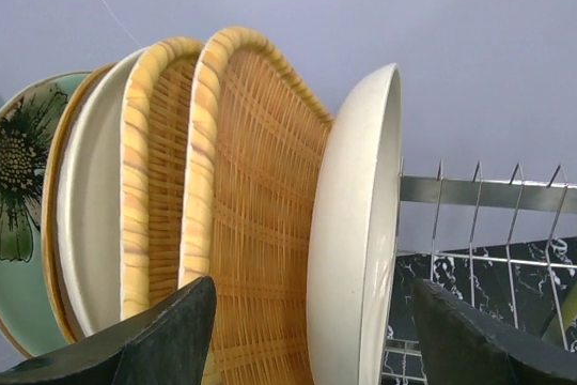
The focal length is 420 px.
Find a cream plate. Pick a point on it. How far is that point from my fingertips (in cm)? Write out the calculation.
Where the fingertips would meet: at (316, 291), depth ≈ 14.9 cm
Cream plate: at (89, 206), depth ≈ 16.9 cm
Ahead = object depth - fingertip depth = 16.9 - 14.9 = 2.0 cm
Right of the fingertips ≈ -9.3 cm
Down from the fingertips ≈ -3.2 cm
Total distance = √(ahead² + right² + down²) = √(2.0² + (-9.3)² + (-3.2)²) = 10.0 cm
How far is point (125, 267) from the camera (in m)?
0.163
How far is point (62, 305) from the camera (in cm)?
18.5
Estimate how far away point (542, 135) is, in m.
0.584
